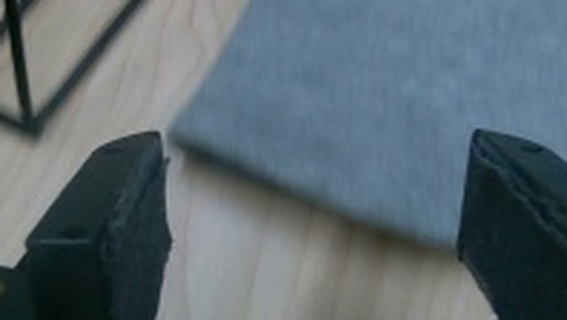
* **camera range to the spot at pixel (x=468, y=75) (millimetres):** 170
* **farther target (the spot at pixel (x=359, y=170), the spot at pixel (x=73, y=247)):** spot at pixel (x=359, y=170)
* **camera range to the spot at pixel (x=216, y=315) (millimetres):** 143
